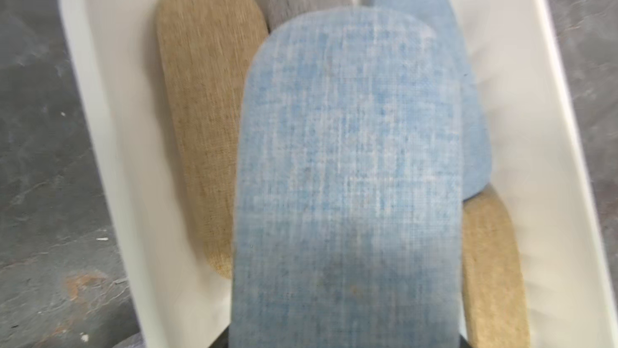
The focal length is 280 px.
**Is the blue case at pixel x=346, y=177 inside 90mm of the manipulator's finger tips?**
yes

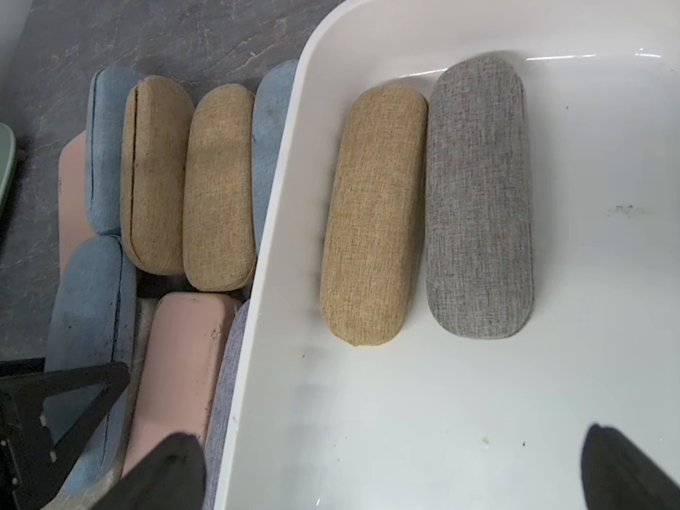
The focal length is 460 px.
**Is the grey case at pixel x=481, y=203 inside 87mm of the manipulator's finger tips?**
no

